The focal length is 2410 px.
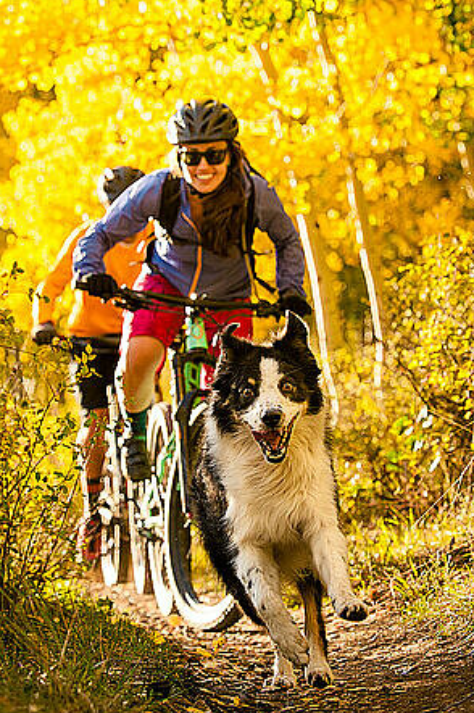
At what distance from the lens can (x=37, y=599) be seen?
27.9ft

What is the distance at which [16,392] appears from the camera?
29.1 ft

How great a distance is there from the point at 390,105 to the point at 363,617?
1910cm

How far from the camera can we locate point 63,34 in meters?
31.2

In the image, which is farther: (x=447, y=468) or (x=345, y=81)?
(x=345, y=81)

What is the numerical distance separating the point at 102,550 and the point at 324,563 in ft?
19.6

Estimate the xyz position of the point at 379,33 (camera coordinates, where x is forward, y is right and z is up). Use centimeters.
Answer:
(2679, 159, 360)

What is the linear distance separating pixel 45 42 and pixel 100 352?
52.1 ft

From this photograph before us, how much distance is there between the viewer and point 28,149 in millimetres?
31249

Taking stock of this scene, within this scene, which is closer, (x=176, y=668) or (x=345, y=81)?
(x=176, y=668)

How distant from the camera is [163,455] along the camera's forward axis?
12.9 meters

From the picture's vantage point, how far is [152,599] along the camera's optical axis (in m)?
14.5

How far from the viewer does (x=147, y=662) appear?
911 centimetres

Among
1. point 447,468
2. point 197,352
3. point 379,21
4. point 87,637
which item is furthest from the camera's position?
point 379,21

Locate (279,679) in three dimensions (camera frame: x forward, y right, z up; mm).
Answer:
(9352, 165, -1251)

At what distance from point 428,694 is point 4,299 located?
205 centimetres

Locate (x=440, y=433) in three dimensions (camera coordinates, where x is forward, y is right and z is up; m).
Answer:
(14.83, 1.25, -0.47)

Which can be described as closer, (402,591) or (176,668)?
(176,668)

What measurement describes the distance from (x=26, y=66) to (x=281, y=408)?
84.5 ft

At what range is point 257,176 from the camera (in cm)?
1177

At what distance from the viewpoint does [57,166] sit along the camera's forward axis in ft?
99.0

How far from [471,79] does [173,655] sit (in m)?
10.8

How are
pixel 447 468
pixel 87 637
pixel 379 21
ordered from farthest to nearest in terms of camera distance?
pixel 379 21
pixel 447 468
pixel 87 637
